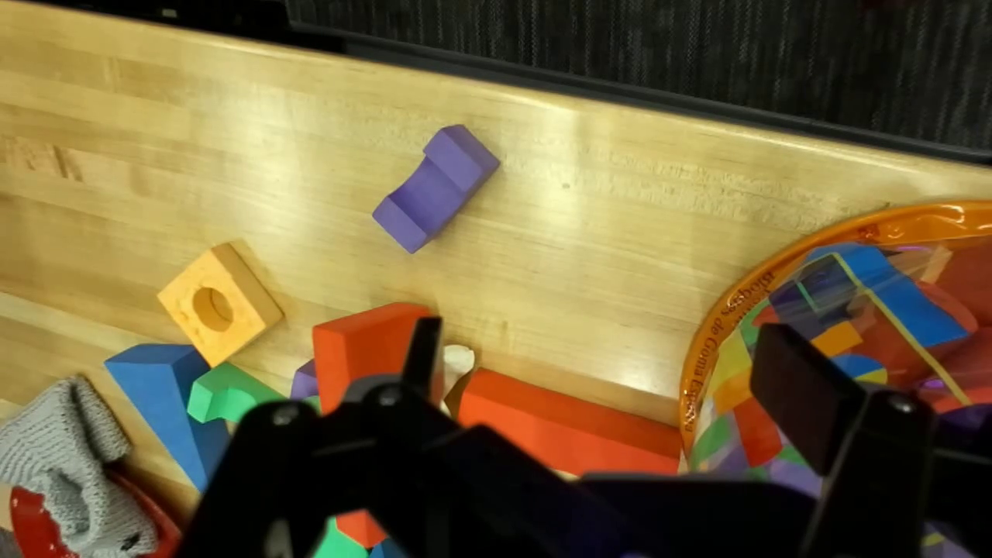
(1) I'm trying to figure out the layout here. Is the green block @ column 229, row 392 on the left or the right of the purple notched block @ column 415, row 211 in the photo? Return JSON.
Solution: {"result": "left"}
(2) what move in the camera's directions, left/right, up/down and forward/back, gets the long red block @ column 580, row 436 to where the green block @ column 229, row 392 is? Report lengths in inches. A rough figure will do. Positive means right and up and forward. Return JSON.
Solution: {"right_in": -11, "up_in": 0, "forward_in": 4}
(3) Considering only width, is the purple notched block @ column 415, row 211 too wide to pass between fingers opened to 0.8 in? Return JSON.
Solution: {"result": true}
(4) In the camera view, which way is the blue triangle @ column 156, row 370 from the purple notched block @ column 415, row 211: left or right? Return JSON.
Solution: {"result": "left"}
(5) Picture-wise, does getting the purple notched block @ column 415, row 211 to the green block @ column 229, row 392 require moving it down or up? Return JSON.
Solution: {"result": "down"}
